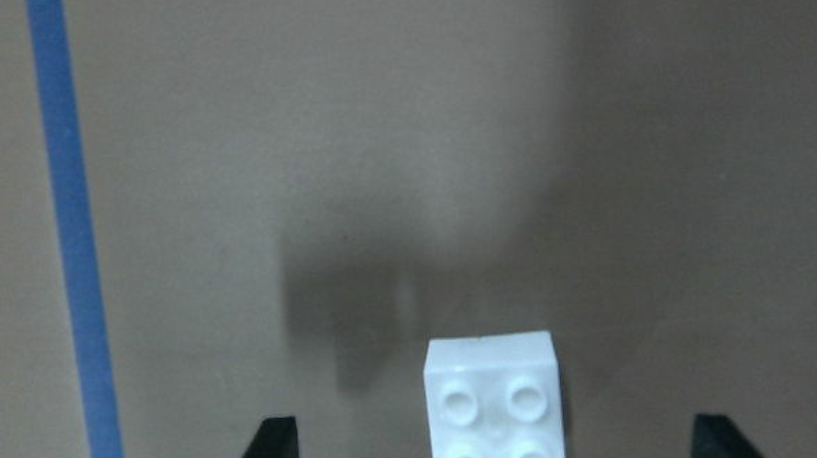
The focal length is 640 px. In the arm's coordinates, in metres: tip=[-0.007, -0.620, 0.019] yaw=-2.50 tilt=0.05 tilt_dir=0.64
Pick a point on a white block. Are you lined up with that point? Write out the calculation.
White block: at (492, 385)
Where the gripper would land: (498, 423)
Offset right in the image ≈ -0.001 m
Offset up in the image ≈ 0.010 m
Image right, in the arm's axes = (cos(yaw), sin(yaw)) = (cos(-2.50), sin(-2.50)) = (-0.801, -0.598)
Image up, in the arm's axes = (-sin(yaw), cos(yaw)) = (0.598, -0.801)
Move = offset right × image right + offset up × image up = -0.001 × (-0.801, -0.598) + 0.010 × (0.598, -0.801) = (0.007, -0.007) m
Goal = tip + move = (-0.007, -0.620) + (0.007, -0.007) = (0.000, -0.627) m
Distance to move = √(0.007² + (-0.007)²) = 0.010 m
Lined up (within 0.02 m)? 0.010 < 0.02, so yes
